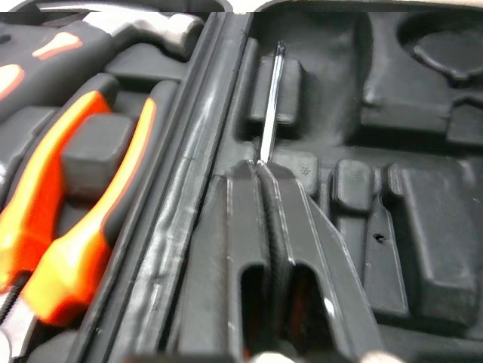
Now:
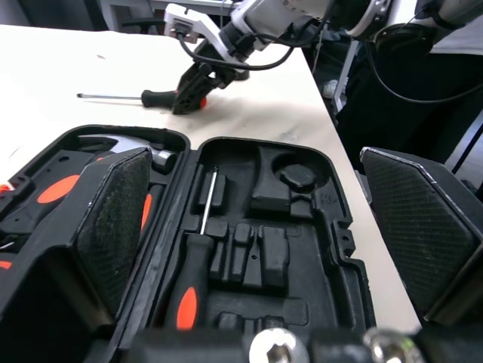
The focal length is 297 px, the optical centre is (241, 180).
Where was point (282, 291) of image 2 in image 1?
[458, 329]
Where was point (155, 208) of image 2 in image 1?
[160, 129]
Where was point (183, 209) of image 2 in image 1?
[218, 129]
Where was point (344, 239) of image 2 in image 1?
out of view
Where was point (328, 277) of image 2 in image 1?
out of view
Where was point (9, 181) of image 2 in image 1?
out of view
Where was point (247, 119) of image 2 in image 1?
out of view
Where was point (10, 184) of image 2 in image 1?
out of view
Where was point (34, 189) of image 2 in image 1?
out of view
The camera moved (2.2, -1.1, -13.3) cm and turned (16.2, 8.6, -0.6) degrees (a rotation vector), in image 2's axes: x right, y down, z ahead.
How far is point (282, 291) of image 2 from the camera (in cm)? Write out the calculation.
Same point in image 1: (458, 329)
Lens distortion: small
Corrected for the turn = (458, 329) rotated by (-16.2, -8.6, 0.6) degrees = (429, 433)
Disparity in x = 429 - 282 = 147 px
Pixels from centre = 429 - 241 = 188 px
Depth = (focal length × move right - pixels from centre × move ahead) / disparity = (297 × 2.2 - 188 × (-13.3)) / 147 = (653.4 - (-2500.4)) / 147 = 3153.8 / 147 = 21.5 cm
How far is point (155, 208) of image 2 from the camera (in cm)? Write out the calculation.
Same point in image 1: (160, 129)
Lens distortion: small
Corrected for the turn = (160, 129) rotated by (-16.2, -8.6, 0.6) degrees = (111, 212)
Disparity in x = 111 - 155 = -44 px
Pixels from centre = 111 - 241 = -130 px
Depth = (focal length × move right - pixels from centre × move ahead) / disparity = (297 × 2.2 - (-130) × (-13.3)) / (-44) = (653.4 - 1729) / (-44) = -1075.6 / (-44) = 24.4 cm
